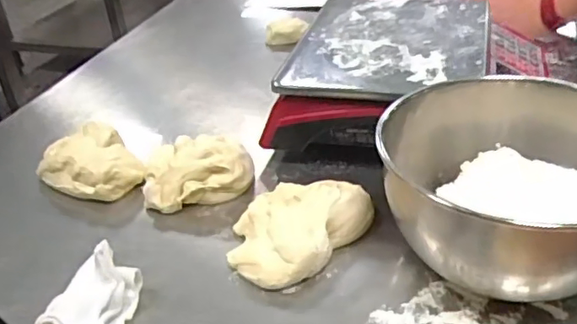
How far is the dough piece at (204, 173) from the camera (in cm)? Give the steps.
Opposite edges: (142, 187), (253, 164)
Physical size ≈ 12.9 cm
Apparent size = √((253 − 142)² + (187 − 164)²) = 113 px
Focal length ≈ 590 px
Depth = focal length × physical size / apparent size = 590 × 12.9 / 113 = 67.4 cm
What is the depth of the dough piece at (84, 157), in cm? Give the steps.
Opposite edges: (44, 183), (117, 131)
Physical size ≈ 10.5 cm
Apparent size = √((117 − 44)² + (183 − 131)²) = 90 px
Depth = focal length × physical size / apparent size = 590 × 10.5 / 90 = 68.8 cm
